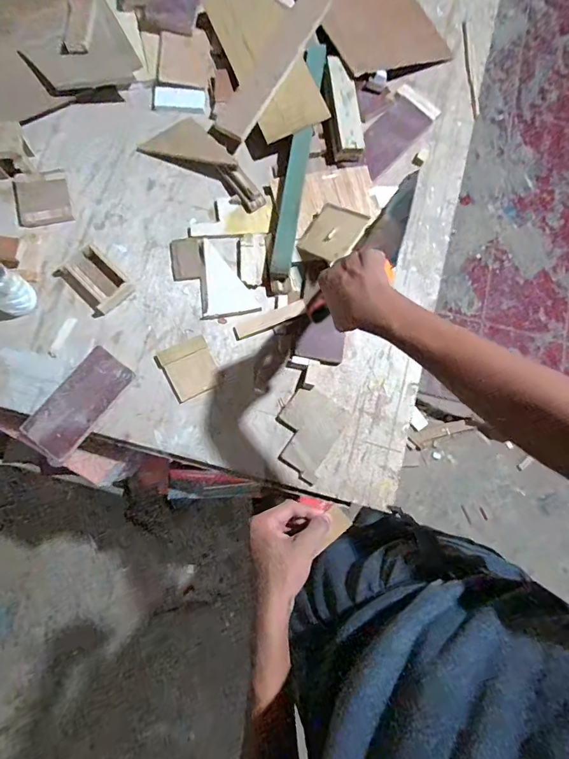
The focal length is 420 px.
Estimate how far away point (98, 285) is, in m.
0.775
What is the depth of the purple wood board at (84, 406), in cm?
73.4
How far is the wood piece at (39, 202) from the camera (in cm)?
81.5
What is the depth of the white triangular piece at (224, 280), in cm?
81.2
